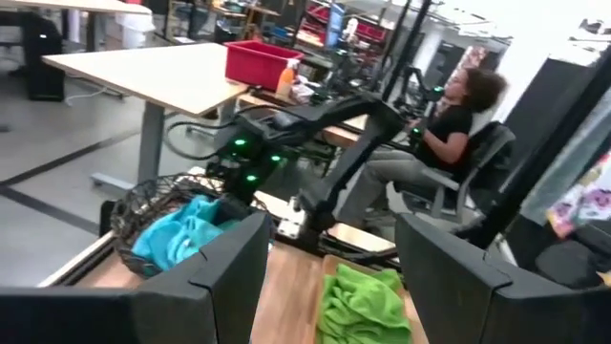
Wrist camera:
Q1. Range to the person at <449, 124>?
A1. 205 cm

Q2. What is the depth value of point <213, 57>?
A2. 256 cm

Q3. point <202, 149> vs point <430, 143>, which is further away
A3. point <202, 149>

Q4. Quick check: how far is point <202, 149> from the person at <449, 124>?
A4. 222 cm

Q5. Would you say point <294, 171> sits under 500 cm away from the camera? (Y/N)
A5. Y

